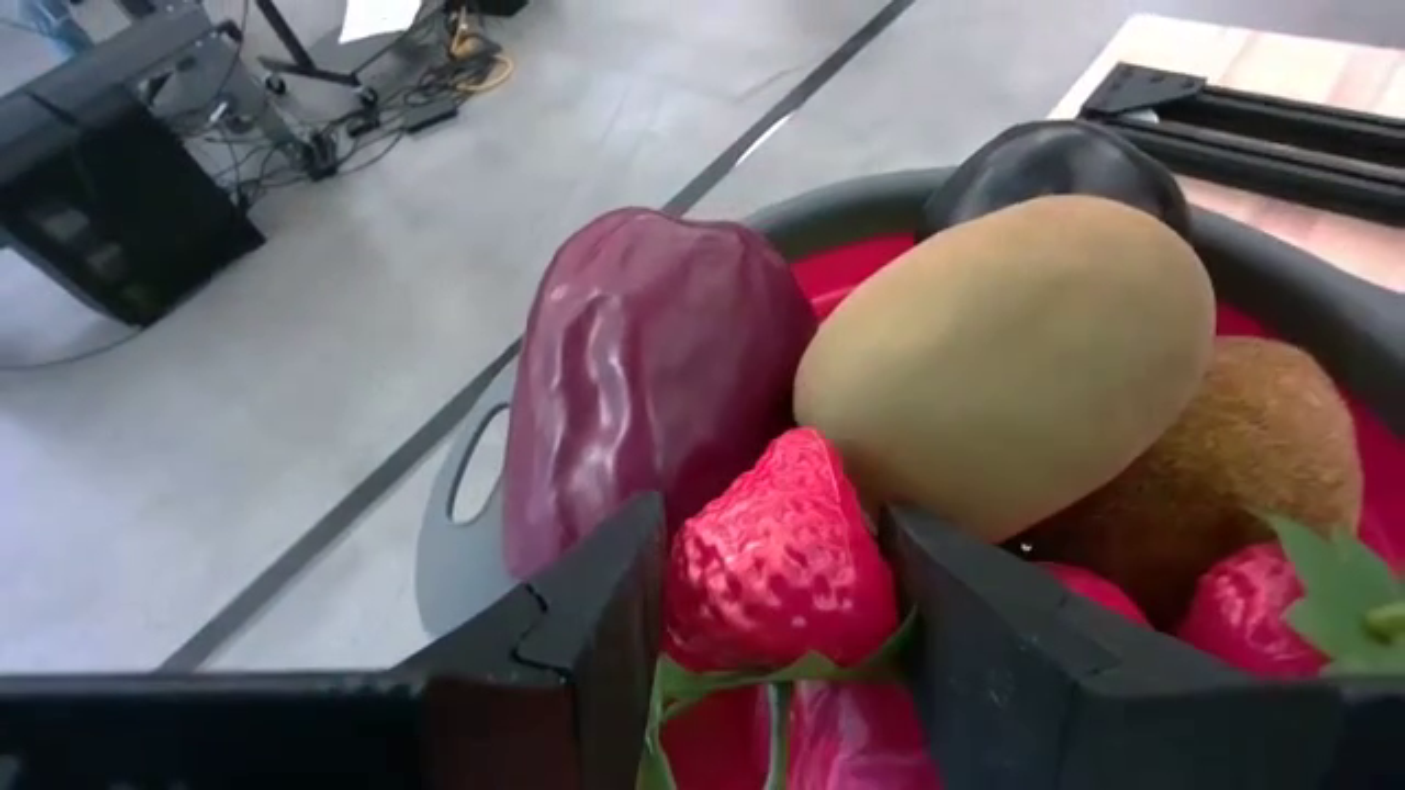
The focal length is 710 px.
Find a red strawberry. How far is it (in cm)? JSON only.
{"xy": [778, 584], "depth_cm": 9.0}
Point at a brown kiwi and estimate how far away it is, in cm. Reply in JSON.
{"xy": [1252, 457], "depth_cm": 12.5}
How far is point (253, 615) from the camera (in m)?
1.473
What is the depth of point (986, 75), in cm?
197.3
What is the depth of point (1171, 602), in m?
0.125
